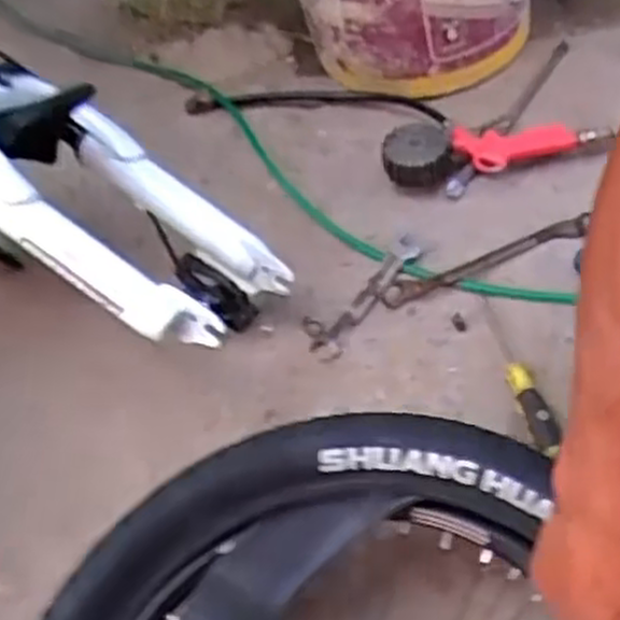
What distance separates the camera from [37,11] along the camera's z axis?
4.586 ft

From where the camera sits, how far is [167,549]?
574 millimetres

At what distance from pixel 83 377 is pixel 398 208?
0.348 metres

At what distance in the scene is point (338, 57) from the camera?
101.7 cm

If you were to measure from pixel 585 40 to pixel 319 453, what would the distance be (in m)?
0.694

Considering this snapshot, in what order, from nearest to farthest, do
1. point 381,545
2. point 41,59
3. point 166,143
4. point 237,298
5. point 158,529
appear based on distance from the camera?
1. point 158,529
2. point 381,545
3. point 237,298
4. point 166,143
5. point 41,59

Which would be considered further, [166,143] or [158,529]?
[166,143]

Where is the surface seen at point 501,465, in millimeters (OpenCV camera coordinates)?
(123, 100, 517)

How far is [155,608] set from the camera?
1.865ft

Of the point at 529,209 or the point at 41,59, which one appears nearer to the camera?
the point at 529,209

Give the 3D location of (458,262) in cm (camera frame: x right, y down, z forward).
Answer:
(15.1, -4.8, 82.9)

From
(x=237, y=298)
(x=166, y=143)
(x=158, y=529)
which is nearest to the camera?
(x=158, y=529)

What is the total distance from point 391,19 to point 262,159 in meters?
0.207

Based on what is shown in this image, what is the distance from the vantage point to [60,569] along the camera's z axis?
734 millimetres

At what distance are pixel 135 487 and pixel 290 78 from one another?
55.9 cm

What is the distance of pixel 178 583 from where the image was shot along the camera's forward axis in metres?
0.572

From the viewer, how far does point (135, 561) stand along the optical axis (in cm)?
57.3

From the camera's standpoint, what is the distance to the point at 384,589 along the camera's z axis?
0.642 m

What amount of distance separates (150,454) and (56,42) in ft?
2.263

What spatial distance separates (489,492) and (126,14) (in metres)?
0.890

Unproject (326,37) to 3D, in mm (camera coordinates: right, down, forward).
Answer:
(25, -311, 987)

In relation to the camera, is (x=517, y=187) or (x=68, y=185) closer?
(x=517, y=187)

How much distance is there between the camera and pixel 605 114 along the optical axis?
974 mm
